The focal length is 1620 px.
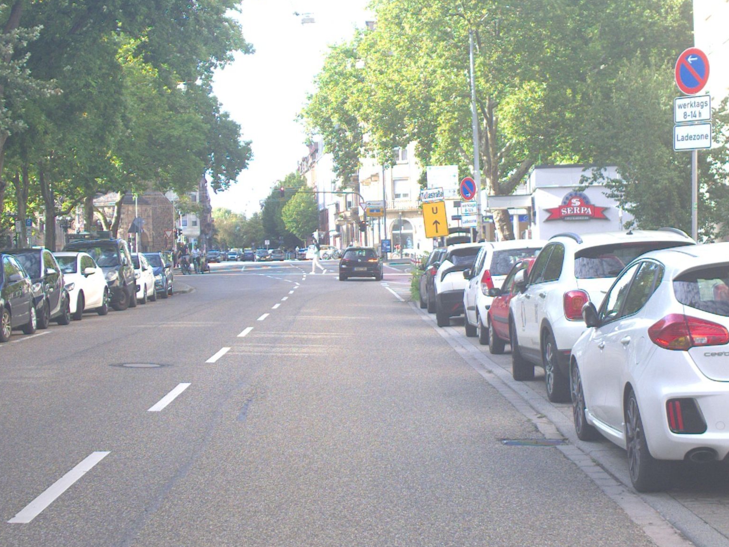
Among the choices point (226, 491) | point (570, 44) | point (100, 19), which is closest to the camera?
point (226, 491)

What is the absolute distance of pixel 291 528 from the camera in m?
8.51

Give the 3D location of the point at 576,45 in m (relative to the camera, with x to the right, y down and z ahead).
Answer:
(10.26, -10.95, 78.16)

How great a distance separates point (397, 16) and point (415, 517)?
67.8 meters

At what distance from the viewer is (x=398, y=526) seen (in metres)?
8.73

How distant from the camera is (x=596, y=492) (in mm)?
9933

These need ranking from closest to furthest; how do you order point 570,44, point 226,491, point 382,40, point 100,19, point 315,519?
1. point 315,519
2. point 226,491
3. point 100,19
4. point 570,44
5. point 382,40

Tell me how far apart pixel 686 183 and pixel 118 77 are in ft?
54.4

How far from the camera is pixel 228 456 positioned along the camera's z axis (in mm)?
11524

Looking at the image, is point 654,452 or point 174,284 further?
point 174,284

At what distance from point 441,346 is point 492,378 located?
594 centimetres

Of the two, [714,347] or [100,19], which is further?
[100,19]

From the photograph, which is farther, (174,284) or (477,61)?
(477,61)

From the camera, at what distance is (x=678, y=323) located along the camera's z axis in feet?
30.8

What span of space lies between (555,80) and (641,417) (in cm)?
6552

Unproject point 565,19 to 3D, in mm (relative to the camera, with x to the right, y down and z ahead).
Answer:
(9056, -11373, 72858)

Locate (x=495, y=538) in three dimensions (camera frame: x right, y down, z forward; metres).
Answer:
(0.67, 1.36, 8.36)

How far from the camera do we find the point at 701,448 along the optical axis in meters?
9.12

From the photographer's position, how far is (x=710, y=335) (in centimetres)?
915

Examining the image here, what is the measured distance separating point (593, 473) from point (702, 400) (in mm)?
1826

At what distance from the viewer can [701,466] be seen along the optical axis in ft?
30.1

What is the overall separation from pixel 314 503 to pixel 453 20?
65.7m

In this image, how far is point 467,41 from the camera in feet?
253
